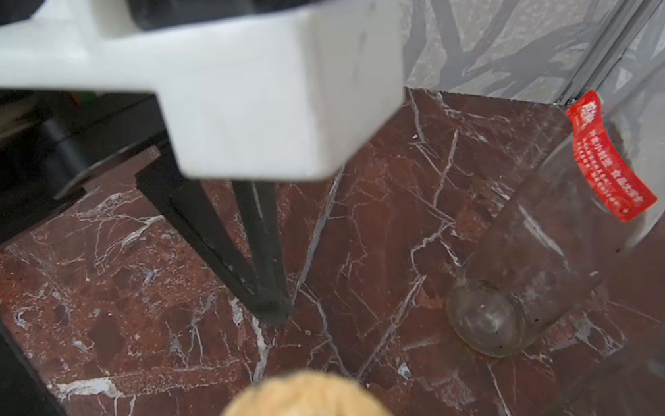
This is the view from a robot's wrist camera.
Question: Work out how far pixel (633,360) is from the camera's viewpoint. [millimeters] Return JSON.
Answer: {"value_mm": 214}

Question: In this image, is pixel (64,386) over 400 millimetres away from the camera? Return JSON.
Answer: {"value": false}

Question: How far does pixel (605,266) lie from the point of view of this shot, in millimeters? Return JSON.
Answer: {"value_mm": 291}

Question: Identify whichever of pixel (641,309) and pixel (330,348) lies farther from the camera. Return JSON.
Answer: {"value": "pixel (641,309)"}

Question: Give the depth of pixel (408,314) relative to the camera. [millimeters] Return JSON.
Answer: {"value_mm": 390}

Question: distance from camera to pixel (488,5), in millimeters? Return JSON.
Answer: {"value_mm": 618}

